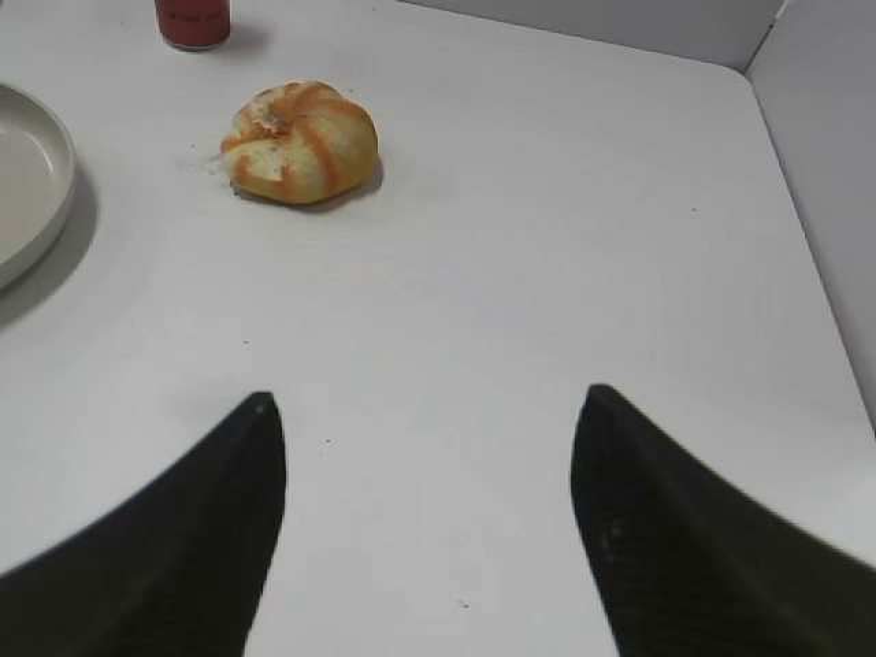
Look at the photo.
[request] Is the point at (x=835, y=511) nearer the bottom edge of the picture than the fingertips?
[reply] yes
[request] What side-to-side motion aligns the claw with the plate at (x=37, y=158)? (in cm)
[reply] 22.9 to the left
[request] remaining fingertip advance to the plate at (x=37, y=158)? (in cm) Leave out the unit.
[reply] 30.7
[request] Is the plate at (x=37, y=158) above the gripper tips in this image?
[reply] yes
